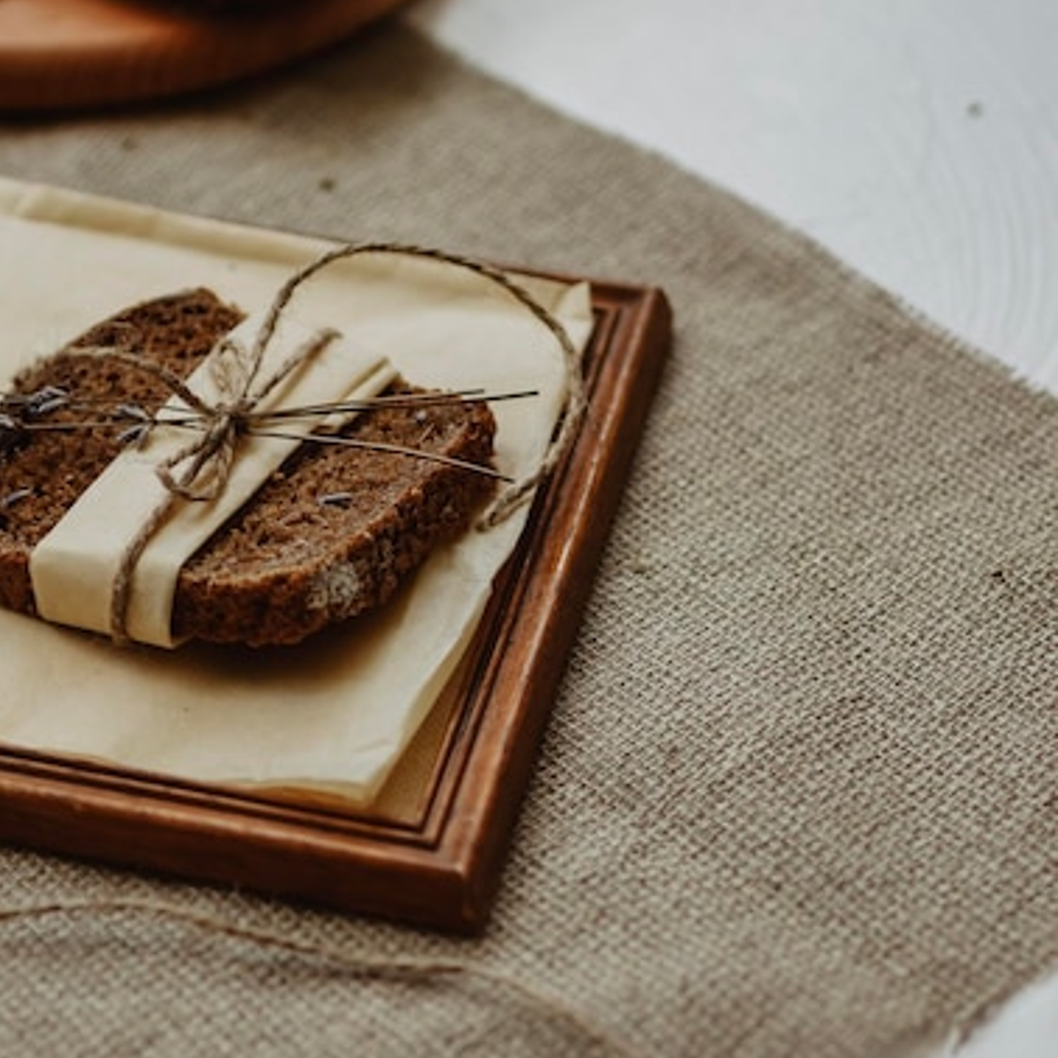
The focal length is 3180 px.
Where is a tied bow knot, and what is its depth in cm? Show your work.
Position in the image: (228, 412)
Edges: (169, 491), (326, 328)
Size in the image = √((326 − 169)² + (491 − 328)²) = 226 px
Actual size ≈ 4.7 cm
Depth = focal length × actual size ÷ size in the image = 3180 × 4.7 ÷ 226 = 66.1 cm
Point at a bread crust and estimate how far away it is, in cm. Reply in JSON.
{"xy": [272, 538], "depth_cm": 64.1}
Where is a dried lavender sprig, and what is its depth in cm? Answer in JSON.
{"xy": [48, 401], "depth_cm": 66.3}
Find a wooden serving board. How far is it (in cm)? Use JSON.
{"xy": [124, 34], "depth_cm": 82.5}
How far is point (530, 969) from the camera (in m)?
0.60
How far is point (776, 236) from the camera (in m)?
0.78
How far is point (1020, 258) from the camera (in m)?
0.77
